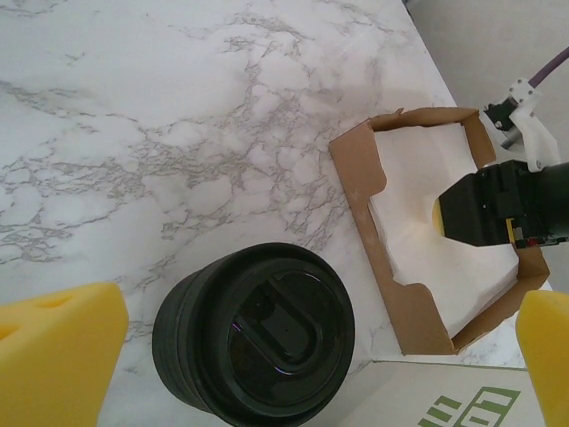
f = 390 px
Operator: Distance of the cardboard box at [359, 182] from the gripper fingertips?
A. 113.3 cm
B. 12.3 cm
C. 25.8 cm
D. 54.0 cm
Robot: C
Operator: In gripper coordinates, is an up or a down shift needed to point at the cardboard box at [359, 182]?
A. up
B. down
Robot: B
